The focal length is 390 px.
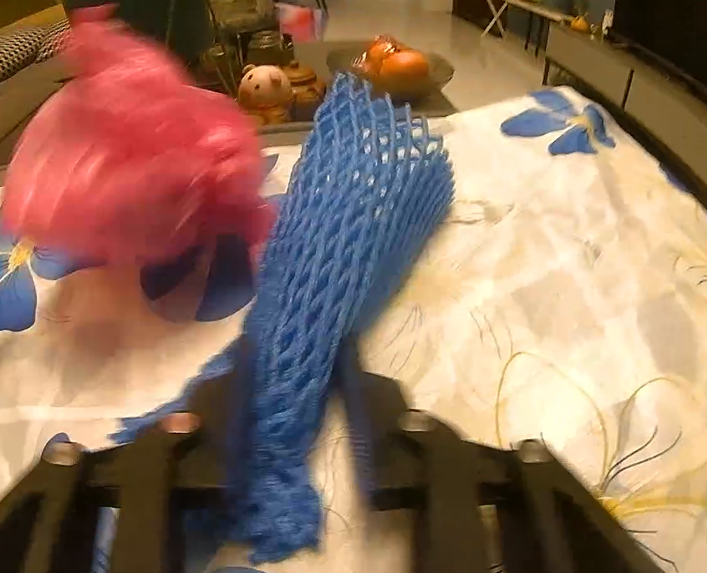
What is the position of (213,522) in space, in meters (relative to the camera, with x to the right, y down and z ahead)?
(-0.031, 0.058, 0.079)

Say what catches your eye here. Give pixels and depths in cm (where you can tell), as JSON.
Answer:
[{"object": "blue foam fruit net", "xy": [349, 219]}, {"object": "pink plastic bag", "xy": [132, 174], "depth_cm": 9.2}]

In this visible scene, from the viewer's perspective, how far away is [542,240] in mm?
141

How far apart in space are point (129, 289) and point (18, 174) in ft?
0.213

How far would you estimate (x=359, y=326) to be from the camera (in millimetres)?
115

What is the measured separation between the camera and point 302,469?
9.1 centimetres

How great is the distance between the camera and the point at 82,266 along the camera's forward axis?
0.458ft

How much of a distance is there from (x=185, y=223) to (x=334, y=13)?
3.765m

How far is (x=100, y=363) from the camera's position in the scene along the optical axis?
4.40 inches

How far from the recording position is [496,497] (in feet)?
0.238

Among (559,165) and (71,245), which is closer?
(71,245)

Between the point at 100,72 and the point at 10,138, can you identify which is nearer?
the point at 100,72

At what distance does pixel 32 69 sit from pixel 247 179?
184.5 centimetres

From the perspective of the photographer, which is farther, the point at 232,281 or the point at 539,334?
the point at 232,281

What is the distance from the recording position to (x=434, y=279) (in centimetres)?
13.7

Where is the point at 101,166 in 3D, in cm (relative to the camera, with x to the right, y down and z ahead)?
(-6.8, -3.2, 8.8)

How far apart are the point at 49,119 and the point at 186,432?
96 millimetres

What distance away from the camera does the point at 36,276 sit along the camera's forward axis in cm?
13.4
